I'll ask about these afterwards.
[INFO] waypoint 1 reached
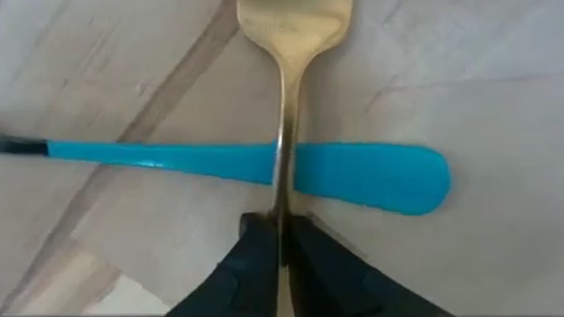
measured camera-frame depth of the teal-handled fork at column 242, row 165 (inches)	3.7
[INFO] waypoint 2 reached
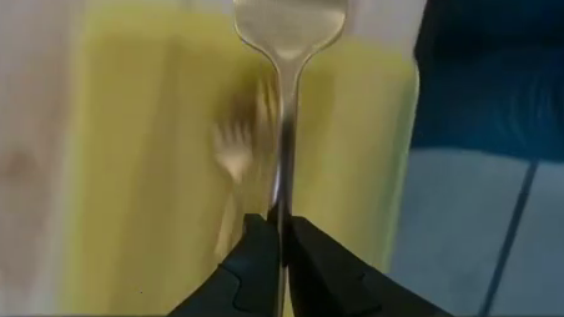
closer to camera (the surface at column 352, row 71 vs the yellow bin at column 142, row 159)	yellow bin at column 142, row 159
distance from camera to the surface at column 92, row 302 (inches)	9.4
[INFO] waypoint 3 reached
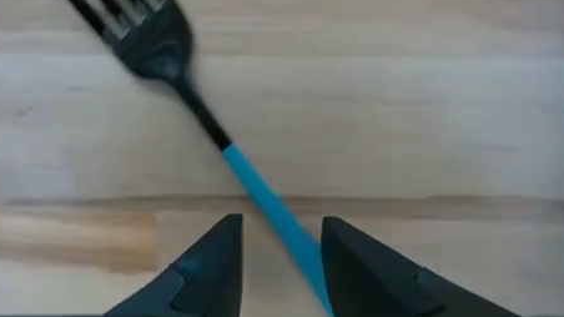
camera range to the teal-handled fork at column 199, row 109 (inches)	4.2
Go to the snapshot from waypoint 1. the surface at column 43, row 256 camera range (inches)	4.2
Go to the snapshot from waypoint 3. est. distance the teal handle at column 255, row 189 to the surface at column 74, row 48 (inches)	2.5
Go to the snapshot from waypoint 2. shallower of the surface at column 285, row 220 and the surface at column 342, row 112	surface at column 285, row 220
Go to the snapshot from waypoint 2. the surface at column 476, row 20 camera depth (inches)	12.7
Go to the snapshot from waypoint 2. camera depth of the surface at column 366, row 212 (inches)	13.3
